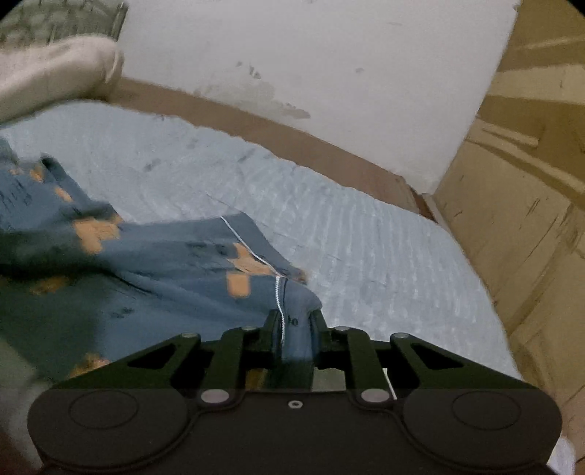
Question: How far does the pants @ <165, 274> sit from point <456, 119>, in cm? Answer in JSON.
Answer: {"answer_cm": 143.6}

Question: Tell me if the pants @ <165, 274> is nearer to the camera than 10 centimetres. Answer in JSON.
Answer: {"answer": false}

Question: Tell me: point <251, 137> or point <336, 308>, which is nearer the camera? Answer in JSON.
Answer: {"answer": "point <336, 308>"}

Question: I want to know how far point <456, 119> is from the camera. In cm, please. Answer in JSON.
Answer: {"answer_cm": 107.9}

